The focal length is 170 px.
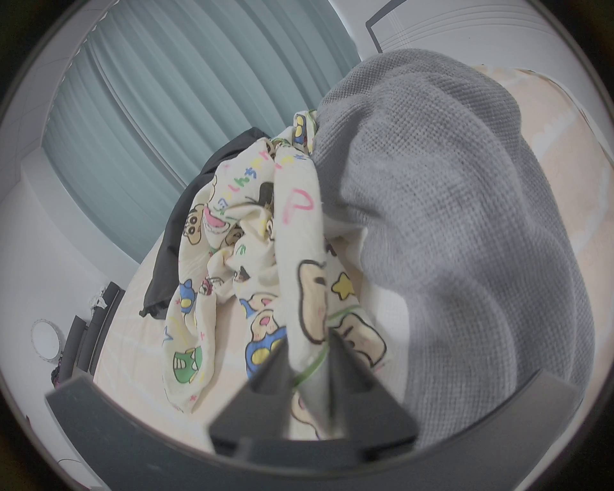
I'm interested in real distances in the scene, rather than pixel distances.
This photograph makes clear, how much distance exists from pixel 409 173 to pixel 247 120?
4.182 feet

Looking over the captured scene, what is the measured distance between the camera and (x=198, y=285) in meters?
0.172

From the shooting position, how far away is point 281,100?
0.897 meters

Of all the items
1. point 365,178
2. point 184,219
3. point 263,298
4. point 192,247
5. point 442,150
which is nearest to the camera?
point 442,150

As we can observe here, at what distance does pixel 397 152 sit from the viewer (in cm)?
8.3

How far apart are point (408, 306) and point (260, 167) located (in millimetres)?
145

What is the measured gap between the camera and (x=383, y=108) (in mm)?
94

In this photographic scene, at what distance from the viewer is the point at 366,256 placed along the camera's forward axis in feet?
0.375

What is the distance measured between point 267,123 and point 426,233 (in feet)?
4.271

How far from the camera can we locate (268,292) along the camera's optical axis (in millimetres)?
126

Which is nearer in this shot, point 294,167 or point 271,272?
point 294,167

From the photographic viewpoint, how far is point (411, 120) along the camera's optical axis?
3.01 inches

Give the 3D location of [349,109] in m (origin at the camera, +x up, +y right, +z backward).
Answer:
(0.119, 0.037, -0.117)

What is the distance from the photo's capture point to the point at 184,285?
168mm

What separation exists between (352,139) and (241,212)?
0.110 metres

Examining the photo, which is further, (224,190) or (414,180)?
(224,190)

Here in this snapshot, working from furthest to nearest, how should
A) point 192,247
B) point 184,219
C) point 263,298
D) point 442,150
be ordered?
point 184,219, point 192,247, point 263,298, point 442,150

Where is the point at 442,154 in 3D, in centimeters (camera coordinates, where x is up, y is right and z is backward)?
(4.8, 7.1, -6.5)

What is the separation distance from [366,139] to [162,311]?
365mm

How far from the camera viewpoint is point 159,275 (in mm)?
194

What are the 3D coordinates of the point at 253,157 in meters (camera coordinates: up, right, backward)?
(0.074, -0.045, -0.126)

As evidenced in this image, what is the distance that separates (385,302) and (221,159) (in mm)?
318
